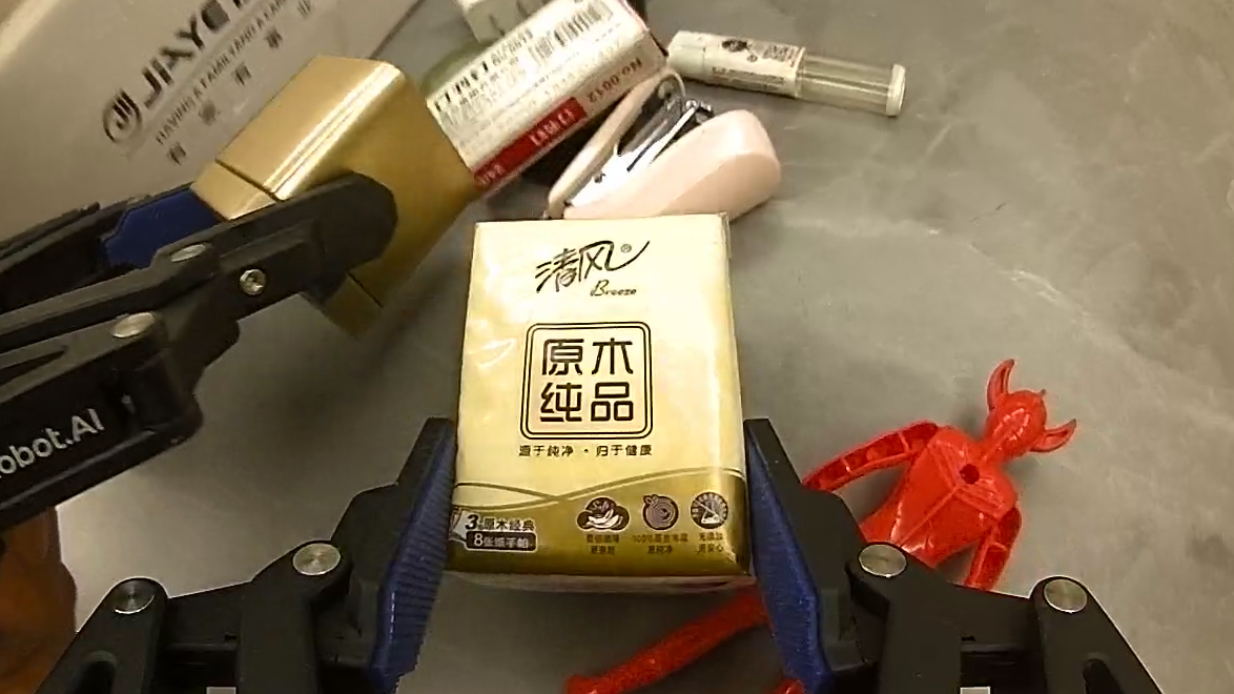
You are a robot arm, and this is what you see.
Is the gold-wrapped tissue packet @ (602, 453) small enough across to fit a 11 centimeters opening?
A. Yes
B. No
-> A
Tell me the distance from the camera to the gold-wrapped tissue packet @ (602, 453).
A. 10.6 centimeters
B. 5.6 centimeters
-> A
